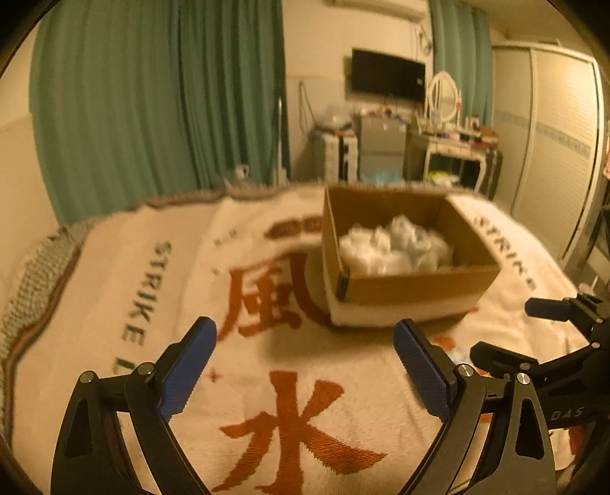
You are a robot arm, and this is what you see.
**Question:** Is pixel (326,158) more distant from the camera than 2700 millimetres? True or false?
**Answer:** false

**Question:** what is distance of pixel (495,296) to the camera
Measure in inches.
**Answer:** approximately 11.6 inches

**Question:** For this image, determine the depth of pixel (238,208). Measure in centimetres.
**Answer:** approximately 50.3 centimetres

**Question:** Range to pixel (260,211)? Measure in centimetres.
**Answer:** approximately 49.8 centimetres

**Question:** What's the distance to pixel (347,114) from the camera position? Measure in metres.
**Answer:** approximately 1.577 metres

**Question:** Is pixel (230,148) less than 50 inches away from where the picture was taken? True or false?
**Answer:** false

